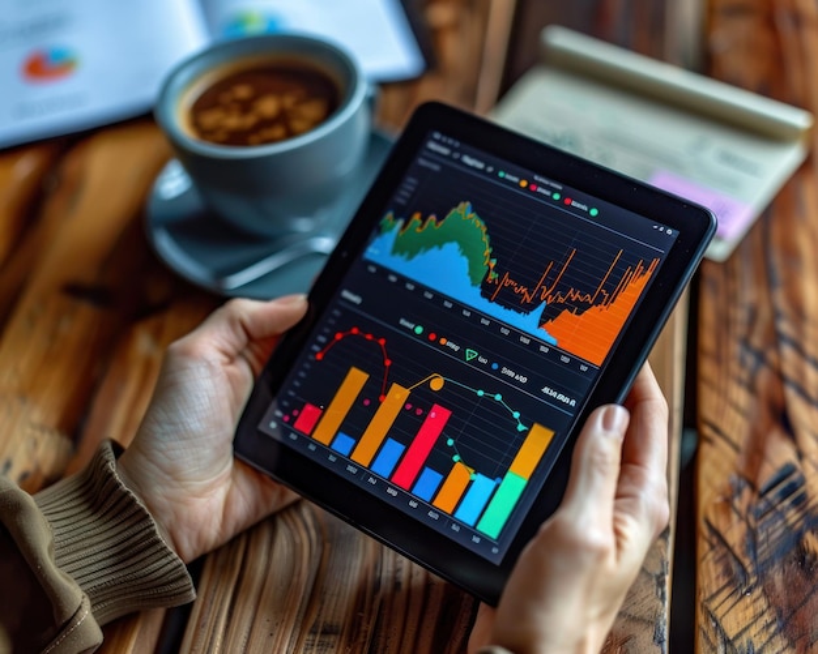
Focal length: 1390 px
> Could you estimate how far the gray saucer seen at column 239, row 248 is from the camera, in cm?
78.3
> Estimate the tablet seen at column 467, row 342's real width, not how big it looks in the image. Give it in cm.
14.1
> How long would the tablet seen at column 467, row 342 be if I held it up to a ruler, in cm?
20.3
> I'd like to know the width of the gray ceramic mug seen at column 280, row 165. Give it in cm.
10.8
